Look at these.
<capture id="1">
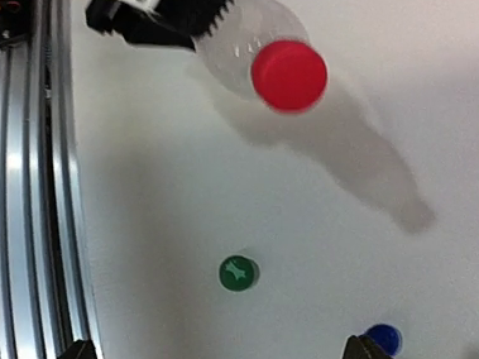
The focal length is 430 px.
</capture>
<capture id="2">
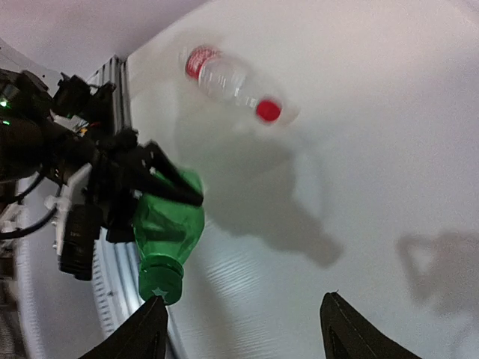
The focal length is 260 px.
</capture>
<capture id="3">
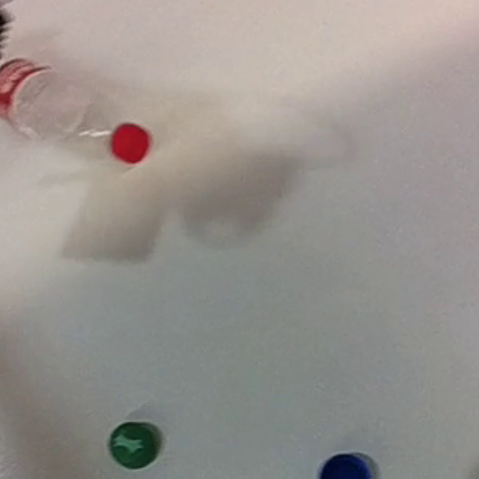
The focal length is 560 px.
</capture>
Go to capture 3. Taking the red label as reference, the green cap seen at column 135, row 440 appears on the right side in the photo.
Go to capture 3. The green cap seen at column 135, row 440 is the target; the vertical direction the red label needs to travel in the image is down.
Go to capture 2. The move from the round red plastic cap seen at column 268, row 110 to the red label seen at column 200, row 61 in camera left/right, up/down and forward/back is 98 mm to the left, 96 mm up and 52 mm forward.
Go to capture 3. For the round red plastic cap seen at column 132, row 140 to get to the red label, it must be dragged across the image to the left.
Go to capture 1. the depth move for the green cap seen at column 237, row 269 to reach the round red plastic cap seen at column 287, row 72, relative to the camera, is closer
